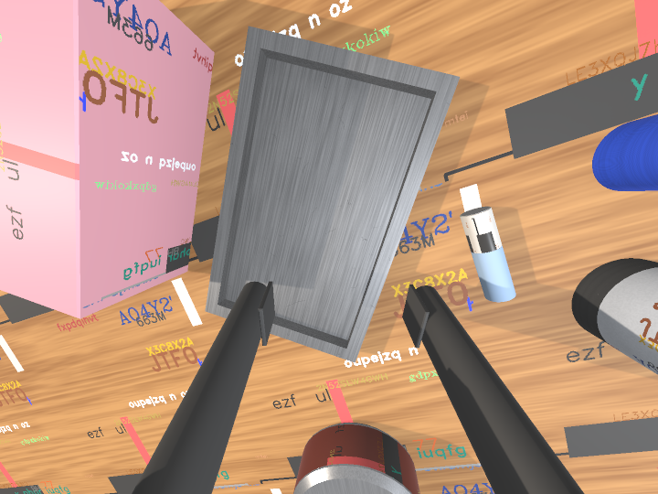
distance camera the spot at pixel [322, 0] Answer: About 11.6 centimeters.
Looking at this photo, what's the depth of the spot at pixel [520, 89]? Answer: About 11.2 centimeters.
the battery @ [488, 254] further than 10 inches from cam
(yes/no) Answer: No.
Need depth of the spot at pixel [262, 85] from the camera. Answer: About 12.6 centimeters.
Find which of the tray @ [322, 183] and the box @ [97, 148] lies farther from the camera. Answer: The tray.
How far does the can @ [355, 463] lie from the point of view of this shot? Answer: About 14.1 centimeters.
